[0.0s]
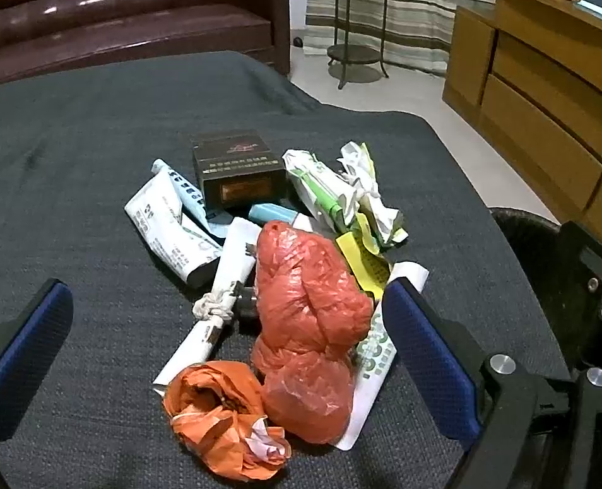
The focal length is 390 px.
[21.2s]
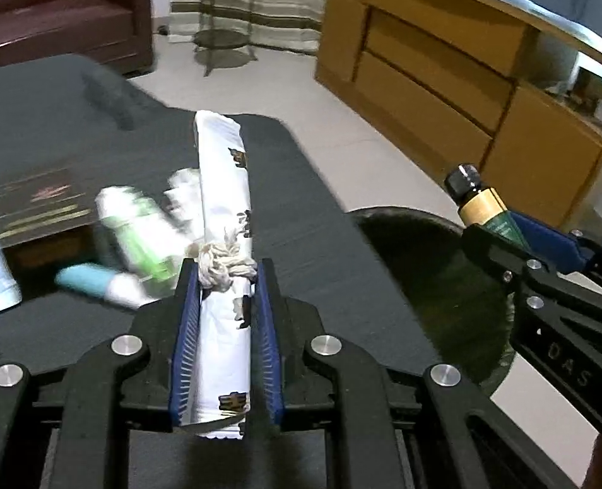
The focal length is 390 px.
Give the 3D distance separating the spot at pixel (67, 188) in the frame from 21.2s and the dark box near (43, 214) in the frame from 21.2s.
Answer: 2.8 centimeters
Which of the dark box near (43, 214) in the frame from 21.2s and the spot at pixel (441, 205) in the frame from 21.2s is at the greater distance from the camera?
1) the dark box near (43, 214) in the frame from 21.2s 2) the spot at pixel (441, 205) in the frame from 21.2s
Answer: 2)
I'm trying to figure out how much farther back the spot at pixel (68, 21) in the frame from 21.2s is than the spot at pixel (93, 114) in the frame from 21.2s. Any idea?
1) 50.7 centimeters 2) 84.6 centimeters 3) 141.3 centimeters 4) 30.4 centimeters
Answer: 2)
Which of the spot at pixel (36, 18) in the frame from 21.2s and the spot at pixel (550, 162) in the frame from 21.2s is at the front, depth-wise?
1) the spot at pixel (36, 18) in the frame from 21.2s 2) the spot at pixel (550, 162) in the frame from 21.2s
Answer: 2)
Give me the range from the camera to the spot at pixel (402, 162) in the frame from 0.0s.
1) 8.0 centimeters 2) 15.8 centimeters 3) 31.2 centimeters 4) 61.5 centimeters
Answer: 3)
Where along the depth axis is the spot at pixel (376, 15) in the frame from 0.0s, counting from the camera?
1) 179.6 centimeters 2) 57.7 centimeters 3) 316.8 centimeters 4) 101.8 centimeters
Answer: 1)
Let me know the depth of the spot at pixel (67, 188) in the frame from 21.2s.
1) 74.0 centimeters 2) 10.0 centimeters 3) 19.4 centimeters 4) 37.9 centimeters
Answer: 3)
